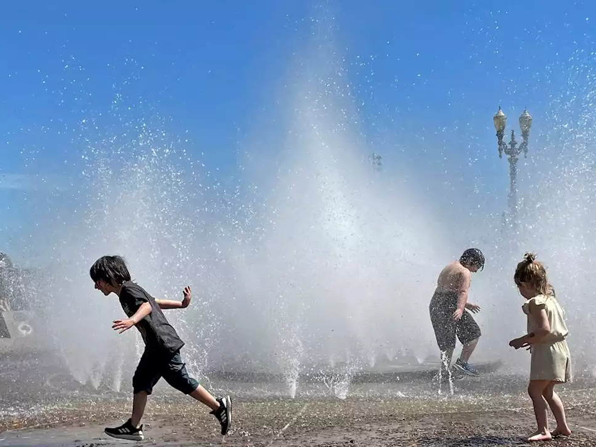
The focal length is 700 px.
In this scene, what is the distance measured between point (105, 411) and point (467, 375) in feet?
11.5

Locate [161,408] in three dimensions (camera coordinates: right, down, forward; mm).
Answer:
(-1161, 1576, 6031)

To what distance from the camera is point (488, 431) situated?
4.77m

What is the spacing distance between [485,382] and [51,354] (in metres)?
6.75

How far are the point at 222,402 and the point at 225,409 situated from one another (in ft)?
0.15

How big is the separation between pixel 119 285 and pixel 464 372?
3.87 m

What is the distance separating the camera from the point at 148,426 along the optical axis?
17.2ft

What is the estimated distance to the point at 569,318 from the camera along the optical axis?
9.68 m

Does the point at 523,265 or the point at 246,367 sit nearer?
the point at 523,265

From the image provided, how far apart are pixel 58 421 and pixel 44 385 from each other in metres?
2.37

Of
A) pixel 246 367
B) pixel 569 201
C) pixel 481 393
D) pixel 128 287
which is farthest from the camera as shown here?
pixel 569 201

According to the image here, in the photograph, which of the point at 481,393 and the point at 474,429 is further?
the point at 481,393

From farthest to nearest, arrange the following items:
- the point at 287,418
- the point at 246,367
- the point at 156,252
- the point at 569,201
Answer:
the point at 569,201, the point at 156,252, the point at 246,367, the point at 287,418

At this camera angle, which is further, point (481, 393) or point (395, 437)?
point (481, 393)

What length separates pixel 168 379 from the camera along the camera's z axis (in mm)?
4573

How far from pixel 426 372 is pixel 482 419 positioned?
2.15 metres

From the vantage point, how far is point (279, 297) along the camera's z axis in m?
10.2

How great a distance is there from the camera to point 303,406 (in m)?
5.88

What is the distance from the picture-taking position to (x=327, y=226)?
12.2 meters

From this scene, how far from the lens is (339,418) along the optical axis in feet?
17.6

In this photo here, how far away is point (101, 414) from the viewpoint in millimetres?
5784

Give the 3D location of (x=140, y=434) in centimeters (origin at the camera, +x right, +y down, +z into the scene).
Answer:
(-100, 135, 451)

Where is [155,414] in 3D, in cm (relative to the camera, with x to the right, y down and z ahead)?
(-115, 154, 572)
